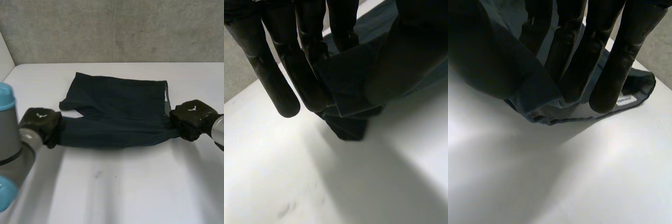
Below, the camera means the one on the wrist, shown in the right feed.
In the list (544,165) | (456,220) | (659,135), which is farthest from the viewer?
(659,135)

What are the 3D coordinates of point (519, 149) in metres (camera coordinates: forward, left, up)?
(0.260, 0.054, -0.050)

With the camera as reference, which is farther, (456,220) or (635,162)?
(635,162)

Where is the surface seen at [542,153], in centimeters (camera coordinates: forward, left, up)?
(27.1, 2.5, -5.6)

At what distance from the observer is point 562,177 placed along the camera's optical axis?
0.261 metres

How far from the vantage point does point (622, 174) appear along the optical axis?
0.307m

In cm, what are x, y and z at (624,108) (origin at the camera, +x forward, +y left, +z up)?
(41.0, -13.0, 0.7)

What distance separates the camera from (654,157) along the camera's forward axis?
14.01 inches

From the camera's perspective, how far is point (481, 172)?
0.736ft

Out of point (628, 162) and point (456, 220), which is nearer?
point (456, 220)

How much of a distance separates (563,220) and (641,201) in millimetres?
129

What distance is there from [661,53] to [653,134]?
1.011ft

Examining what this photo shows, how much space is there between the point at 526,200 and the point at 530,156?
0.055m

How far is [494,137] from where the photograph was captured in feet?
0.834

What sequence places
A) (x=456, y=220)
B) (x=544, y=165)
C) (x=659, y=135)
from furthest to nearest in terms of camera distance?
(x=659, y=135) > (x=544, y=165) > (x=456, y=220)

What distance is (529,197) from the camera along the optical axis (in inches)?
9.08

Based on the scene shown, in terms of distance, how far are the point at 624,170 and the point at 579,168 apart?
0.264 ft

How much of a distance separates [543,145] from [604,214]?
0.384 feet

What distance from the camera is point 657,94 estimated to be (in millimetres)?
506

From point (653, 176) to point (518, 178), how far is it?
22.2 cm

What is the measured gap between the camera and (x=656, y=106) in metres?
0.467

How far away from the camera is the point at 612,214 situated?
264 mm

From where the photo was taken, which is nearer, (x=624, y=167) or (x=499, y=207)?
(x=499, y=207)
